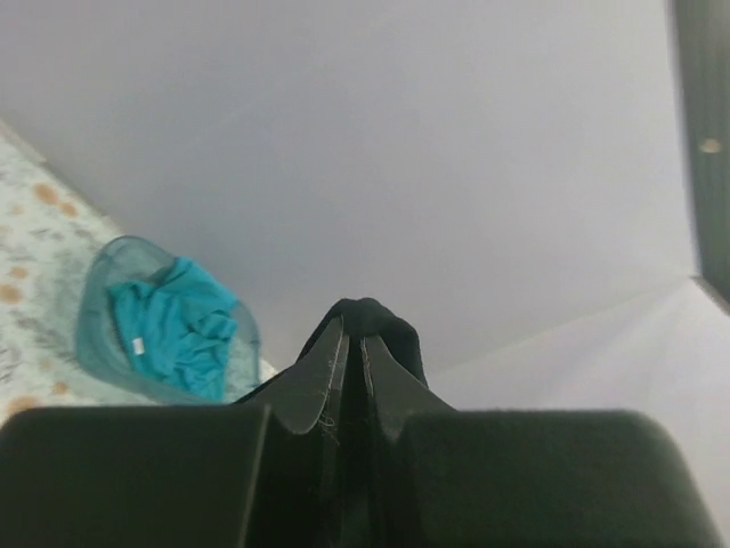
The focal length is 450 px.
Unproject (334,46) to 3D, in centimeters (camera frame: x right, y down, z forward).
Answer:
(-3.2, -35.2, 67.6)

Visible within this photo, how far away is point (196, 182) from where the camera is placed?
2.636ft

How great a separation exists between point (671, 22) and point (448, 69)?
360 millimetres

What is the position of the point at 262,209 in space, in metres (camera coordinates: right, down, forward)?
(-0.177, -0.130, 0.850)

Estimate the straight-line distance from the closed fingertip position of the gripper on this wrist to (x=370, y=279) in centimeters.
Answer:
83.0

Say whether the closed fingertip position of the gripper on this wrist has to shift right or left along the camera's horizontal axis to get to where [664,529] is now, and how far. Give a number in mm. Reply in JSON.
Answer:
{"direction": "right", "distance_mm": 21}

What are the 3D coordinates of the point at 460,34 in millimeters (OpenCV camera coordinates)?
(160, -373, 680)

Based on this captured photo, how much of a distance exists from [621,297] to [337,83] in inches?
32.99

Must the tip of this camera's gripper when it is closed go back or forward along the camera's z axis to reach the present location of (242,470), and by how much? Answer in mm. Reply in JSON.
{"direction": "back", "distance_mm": 108}

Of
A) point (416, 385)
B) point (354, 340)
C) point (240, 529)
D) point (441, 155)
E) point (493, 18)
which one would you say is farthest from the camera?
point (441, 155)

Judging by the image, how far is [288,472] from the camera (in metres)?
0.053

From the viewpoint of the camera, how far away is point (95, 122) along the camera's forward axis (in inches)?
28.47

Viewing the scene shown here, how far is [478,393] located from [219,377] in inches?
25.01

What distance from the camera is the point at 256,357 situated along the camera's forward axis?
0.915 metres

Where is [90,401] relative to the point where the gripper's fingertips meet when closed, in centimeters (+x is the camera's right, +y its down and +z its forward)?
(-37.7, 15.7, 48.2)

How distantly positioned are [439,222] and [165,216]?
53.1 centimetres

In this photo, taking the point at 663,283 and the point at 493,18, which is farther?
the point at 663,283

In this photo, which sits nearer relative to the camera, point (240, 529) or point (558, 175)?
point (240, 529)

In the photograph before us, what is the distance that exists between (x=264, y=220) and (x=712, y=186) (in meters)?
0.911

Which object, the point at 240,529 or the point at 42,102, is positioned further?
the point at 42,102

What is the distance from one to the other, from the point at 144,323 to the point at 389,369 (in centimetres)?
75.5

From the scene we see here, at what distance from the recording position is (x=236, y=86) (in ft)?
2.304

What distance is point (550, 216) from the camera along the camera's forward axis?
91.1 cm

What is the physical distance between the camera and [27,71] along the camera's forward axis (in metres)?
0.668

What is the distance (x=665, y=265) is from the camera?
1.018 m

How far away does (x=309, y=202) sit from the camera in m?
0.848

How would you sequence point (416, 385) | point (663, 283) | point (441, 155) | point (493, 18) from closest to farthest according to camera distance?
1. point (416, 385)
2. point (493, 18)
3. point (441, 155)
4. point (663, 283)
